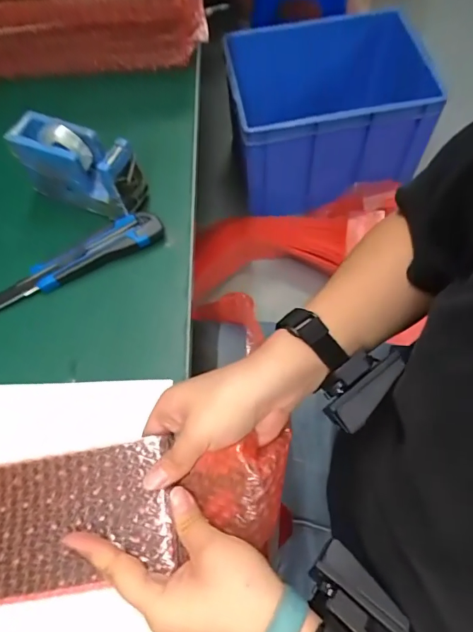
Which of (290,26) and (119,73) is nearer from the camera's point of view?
(119,73)

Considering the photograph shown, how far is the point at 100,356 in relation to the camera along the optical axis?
48.3 cm

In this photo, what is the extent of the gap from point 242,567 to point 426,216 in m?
0.29

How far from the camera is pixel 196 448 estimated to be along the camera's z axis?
0.30 metres

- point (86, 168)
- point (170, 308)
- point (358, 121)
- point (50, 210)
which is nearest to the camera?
point (86, 168)

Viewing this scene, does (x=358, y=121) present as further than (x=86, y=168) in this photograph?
Yes

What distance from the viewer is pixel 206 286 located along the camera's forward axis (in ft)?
4.15

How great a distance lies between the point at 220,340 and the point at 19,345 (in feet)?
0.83

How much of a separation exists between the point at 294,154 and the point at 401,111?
0.30 m

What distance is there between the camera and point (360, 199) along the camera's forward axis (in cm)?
124.0

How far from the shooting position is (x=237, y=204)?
168.1 centimetres

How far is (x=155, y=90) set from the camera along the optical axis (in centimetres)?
60.7

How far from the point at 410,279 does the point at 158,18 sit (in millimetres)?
473

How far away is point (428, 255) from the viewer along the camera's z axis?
33.3cm

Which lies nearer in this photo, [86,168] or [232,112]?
[86,168]

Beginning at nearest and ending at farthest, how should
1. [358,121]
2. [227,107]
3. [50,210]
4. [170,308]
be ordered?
1. [170,308]
2. [50,210]
3. [358,121]
4. [227,107]

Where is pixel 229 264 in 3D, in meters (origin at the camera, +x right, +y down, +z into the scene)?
(-0.021, -0.150, 1.244)

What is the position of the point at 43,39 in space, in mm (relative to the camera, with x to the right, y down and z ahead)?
(-251, -359, 566)

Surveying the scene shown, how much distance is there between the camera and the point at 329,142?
121.7 centimetres

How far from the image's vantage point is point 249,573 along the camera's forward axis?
0.27 metres

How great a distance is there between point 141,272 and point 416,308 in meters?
0.29

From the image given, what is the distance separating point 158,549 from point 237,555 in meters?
0.06

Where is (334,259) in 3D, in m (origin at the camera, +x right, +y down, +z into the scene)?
(0.281, -0.162, 1.222)
